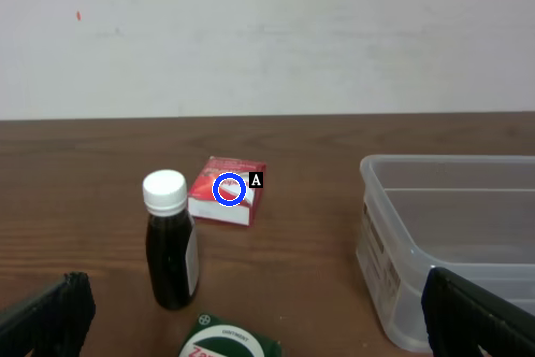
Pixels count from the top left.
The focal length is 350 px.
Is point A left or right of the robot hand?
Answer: Left
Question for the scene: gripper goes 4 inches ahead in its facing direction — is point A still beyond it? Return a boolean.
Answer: True
